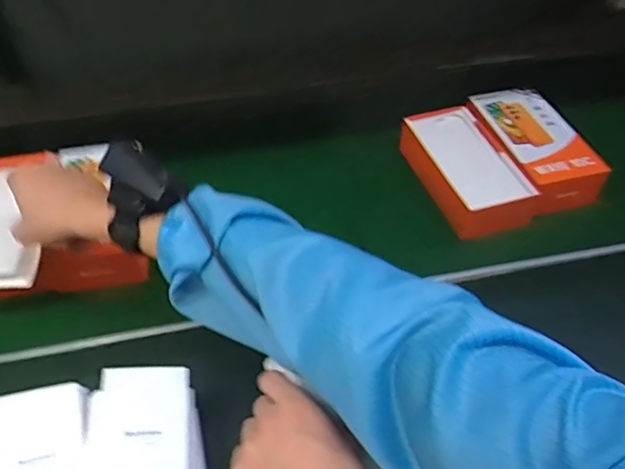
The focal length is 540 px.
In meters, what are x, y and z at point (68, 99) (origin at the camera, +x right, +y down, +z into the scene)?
(-0.613, -0.339, 1.367)

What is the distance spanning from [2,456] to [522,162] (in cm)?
61.9

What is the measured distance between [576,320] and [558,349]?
0.419 m

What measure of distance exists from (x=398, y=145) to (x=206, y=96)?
0.794 meters

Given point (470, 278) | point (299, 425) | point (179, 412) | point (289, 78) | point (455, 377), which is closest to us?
point (455, 377)

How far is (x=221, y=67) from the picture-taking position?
1.336 meters

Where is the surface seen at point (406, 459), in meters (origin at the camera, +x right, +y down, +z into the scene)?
(0.059, 0.140, 0.340)

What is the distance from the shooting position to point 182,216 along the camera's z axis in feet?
1.384

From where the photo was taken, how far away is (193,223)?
420 millimetres

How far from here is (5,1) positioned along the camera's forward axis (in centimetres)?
119.0

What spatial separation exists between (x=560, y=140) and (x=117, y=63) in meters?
1.116

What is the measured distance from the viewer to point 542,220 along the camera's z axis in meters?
0.690

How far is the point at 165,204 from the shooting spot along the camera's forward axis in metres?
0.424

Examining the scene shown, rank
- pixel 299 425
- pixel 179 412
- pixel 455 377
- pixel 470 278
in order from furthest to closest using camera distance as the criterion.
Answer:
pixel 470 278 > pixel 179 412 > pixel 299 425 > pixel 455 377

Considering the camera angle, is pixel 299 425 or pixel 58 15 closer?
pixel 299 425

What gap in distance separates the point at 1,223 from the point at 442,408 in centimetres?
51.9

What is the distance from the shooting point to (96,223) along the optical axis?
0.448m

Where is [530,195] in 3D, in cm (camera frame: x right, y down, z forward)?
(25.9, -4.6, 64.7)

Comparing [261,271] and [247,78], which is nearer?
[261,271]

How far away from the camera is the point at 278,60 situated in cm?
123.7

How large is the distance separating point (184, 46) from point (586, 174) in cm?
102.9

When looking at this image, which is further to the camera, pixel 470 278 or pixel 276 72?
pixel 276 72

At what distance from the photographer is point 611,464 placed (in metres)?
0.246
